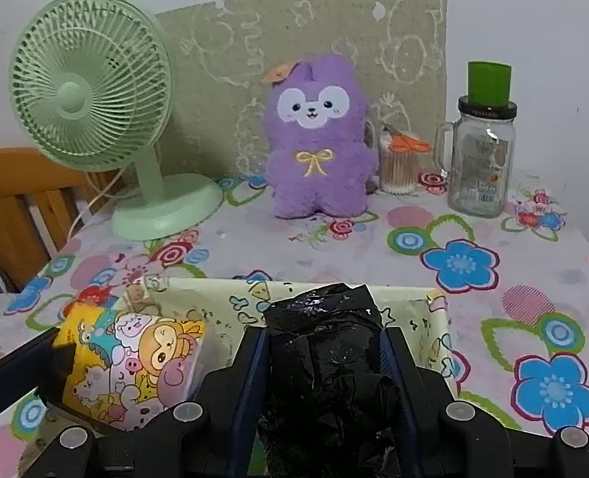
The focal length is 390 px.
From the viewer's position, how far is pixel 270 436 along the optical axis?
0.340ft

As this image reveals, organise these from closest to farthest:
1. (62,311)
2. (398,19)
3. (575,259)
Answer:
(575,259) → (62,311) → (398,19)

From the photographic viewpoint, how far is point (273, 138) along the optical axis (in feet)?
1.559

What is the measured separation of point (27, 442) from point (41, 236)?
2.195ft

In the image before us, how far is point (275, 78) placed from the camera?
48.2cm

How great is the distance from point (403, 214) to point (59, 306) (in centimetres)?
42.6

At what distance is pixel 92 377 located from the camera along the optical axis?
124 millimetres

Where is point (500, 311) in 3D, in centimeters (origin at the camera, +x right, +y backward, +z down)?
(18.1, -30.1, 6.5)

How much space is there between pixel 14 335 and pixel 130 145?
0.847 ft

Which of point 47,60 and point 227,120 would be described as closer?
point 47,60

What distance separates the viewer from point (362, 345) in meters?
0.110

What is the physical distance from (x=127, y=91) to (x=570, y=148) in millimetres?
631

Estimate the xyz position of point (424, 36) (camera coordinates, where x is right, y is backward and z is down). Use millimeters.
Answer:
(174, -456, -281)

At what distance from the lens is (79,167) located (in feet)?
1.357

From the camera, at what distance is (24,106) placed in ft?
1.173

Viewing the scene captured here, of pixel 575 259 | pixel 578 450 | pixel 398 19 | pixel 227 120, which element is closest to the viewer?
pixel 578 450

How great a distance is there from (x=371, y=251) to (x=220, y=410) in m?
0.340

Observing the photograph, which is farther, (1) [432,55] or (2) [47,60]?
(1) [432,55]

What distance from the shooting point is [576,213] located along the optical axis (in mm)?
545

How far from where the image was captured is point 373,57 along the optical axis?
1.596ft

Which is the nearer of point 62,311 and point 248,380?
point 248,380

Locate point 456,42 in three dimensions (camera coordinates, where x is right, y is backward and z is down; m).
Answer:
(0.220, -0.450, -0.275)

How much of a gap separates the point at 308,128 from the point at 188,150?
9.85 inches
